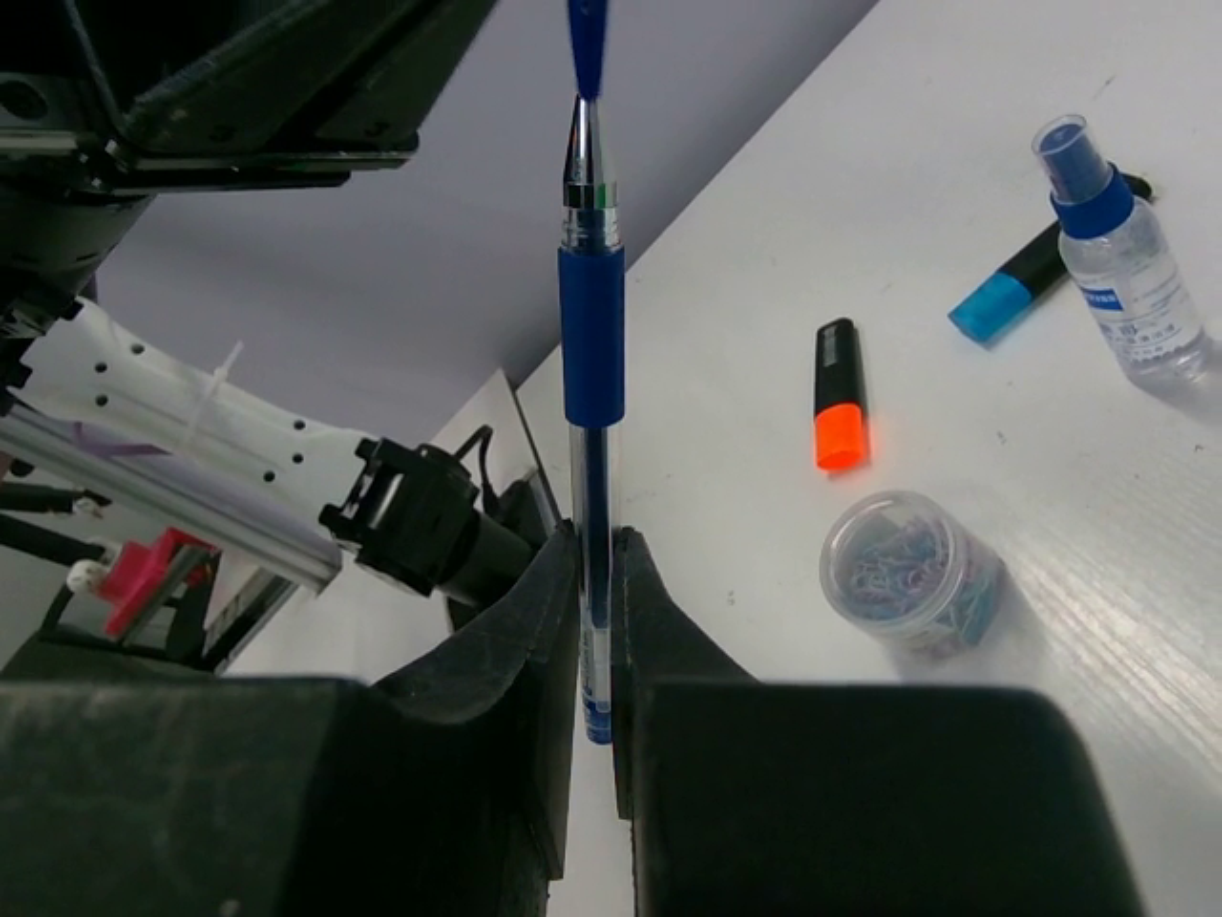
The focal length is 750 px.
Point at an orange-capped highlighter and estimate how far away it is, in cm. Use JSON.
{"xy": [842, 444], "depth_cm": 39.6}
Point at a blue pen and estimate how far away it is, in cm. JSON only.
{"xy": [592, 253], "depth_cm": 11.6}
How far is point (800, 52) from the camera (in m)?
0.701
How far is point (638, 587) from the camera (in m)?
0.110
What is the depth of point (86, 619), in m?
1.760
